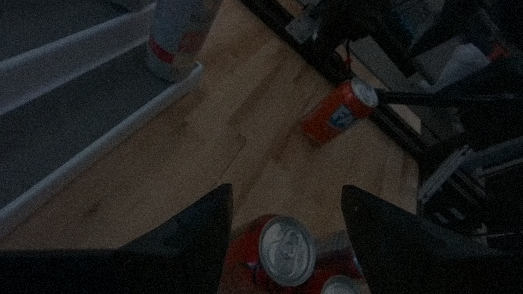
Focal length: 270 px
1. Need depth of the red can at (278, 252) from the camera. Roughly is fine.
8 in
